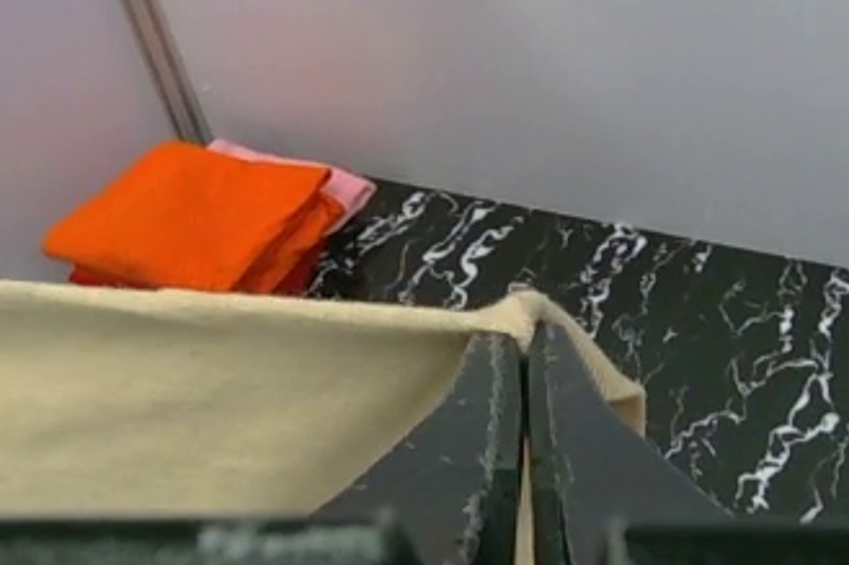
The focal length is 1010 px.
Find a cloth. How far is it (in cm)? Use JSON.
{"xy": [192, 218], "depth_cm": 97.2}
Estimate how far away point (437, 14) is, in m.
0.949
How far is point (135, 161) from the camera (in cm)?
115.0
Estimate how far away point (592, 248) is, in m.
0.998
